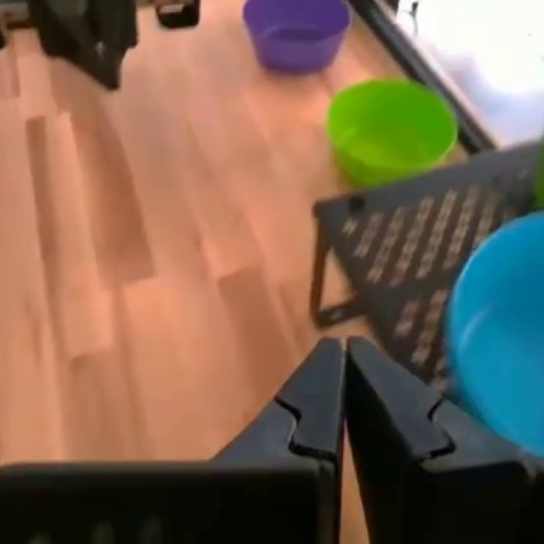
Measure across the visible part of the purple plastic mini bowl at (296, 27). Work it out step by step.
True size: about 10.1 cm
Opposite edges: (251, 37), (343, 37)
Size in pixels = 343 - 251 = 92 px
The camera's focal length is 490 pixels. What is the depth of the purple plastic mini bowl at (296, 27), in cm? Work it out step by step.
Distance = focal length * true size / size in pixels = 490 * 10.1 / 92 = 53.8 cm
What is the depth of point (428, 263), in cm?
25.9
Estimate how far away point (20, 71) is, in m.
0.544
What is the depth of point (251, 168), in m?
0.476
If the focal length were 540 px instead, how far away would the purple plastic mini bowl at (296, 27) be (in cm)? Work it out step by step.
Distance = focal length * true size / size in pixels = 540 * 10.1 / 92 = 59.3 cm
